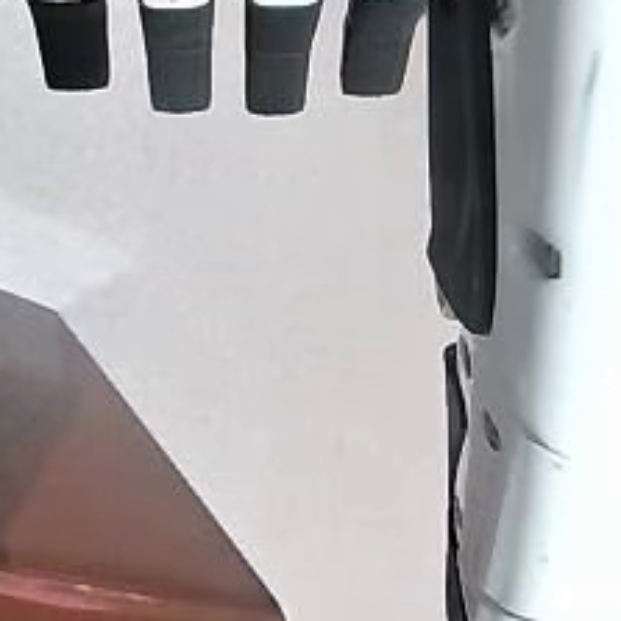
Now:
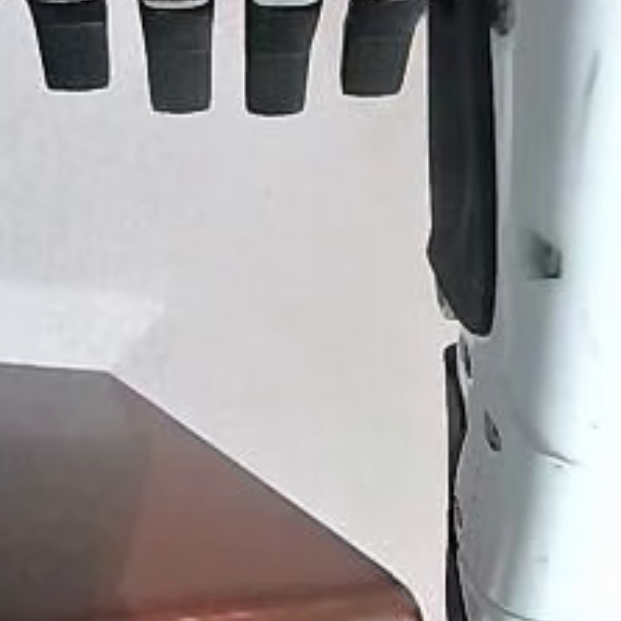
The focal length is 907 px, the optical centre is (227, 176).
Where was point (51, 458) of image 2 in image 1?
out of view
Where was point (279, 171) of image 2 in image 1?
[287, 162]
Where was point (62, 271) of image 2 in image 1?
[38, 195]
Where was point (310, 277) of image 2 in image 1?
[286, 276]
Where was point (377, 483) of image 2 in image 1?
[293, 501]
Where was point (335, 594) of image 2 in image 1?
[208, 601]
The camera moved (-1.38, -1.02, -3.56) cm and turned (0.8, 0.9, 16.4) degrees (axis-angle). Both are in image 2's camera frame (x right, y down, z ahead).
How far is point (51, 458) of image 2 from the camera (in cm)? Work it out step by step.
Match in image 1: out of view, so can't triangulate
Depth ~ 57.8 cm
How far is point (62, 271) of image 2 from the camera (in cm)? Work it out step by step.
Match in image 1: (38, 195)
Lens distortion: small
With the camera's turn undone = (38, 195) rotated by (-0.8, -0.9, -16.4) degrees = (38, 262)
Shift in x = 38 - 62 = -24 px
Pixels from centre = 38 - 227 = -189 px
Depth = (focal length * move right - pixels from centre * move ahead) / shift = (907 * (-1.38) - (-189) * (-3.56)) / (-24) = (-1251.66 - 672.84) / (-24) = -1924.5 / (-24) = 80.2 cm
